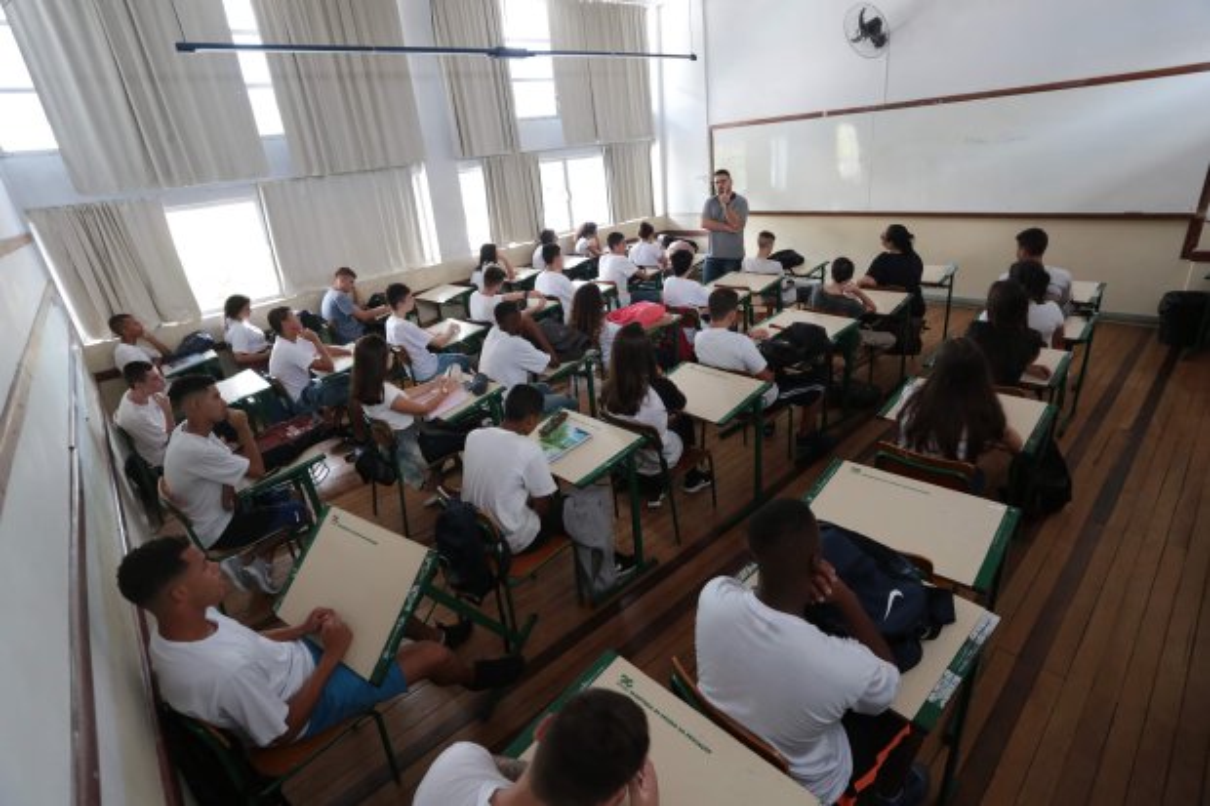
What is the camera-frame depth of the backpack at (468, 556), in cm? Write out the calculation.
Edge pixels: (447, 499), (480, 602)
Real span parallel to the image plane ≈ 40.9 cm
Apparent span = sqrt((480 - 447)^2 + (602 - 499)^2) = 108 px
Focal length ≈ 610 px
Distance from the camera = focal length * real span / apparent span = 610 * 40.9 / 108 = 231.0 cm
